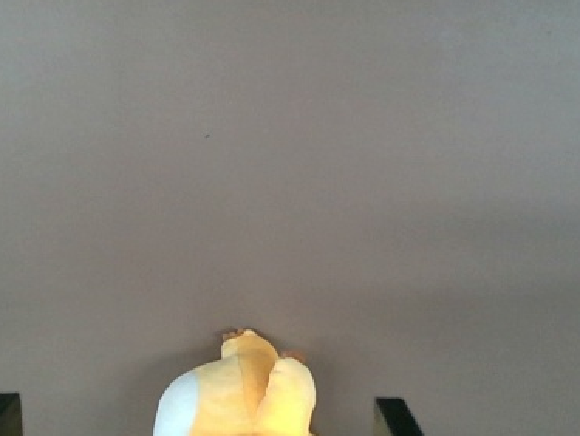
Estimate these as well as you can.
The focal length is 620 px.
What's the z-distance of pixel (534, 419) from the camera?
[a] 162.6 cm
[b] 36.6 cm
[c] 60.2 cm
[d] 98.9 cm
[c]
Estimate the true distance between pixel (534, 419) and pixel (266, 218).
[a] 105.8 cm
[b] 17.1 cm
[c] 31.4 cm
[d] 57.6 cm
[c]
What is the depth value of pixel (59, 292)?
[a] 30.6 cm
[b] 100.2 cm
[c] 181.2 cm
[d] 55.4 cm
[d]
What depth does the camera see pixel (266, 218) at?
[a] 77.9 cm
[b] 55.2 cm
[b]
